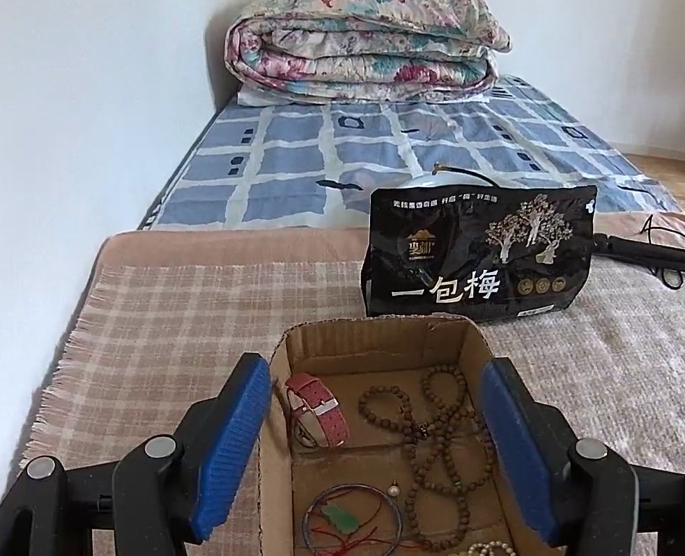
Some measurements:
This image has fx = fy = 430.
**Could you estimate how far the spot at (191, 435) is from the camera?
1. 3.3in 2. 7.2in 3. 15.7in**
1

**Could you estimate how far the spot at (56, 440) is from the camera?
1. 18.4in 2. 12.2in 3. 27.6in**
2

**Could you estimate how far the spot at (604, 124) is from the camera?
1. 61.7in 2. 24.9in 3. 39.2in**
1

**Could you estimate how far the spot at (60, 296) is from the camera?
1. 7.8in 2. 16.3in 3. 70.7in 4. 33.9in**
2

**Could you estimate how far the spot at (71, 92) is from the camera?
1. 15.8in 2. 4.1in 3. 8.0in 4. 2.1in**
1

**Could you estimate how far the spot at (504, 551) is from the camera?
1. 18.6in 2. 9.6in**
2

